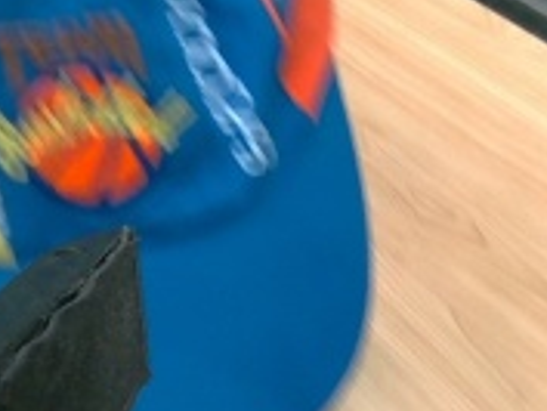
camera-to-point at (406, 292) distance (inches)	14.5
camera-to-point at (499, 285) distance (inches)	14.5
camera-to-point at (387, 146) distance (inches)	17.3
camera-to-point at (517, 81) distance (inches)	18.8
